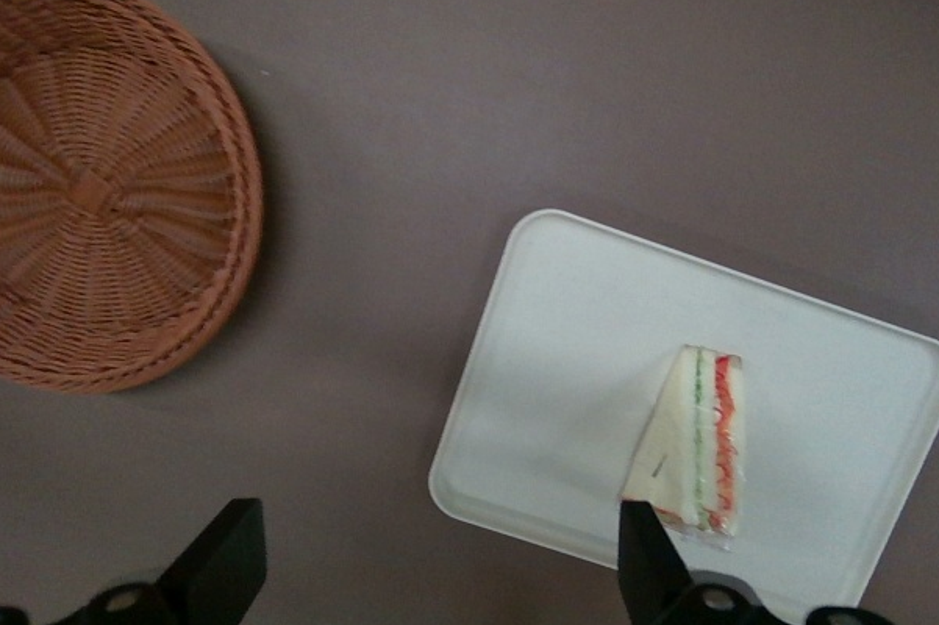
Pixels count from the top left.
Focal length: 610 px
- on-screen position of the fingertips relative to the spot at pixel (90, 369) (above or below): below
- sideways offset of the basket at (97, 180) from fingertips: 289 millimetres to the left
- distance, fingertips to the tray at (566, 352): 333 millimetres
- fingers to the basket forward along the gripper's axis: 322 millimetres
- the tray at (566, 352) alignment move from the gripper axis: 74 millimetres to the right, then 33 millimetres down
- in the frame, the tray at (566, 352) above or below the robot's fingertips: above
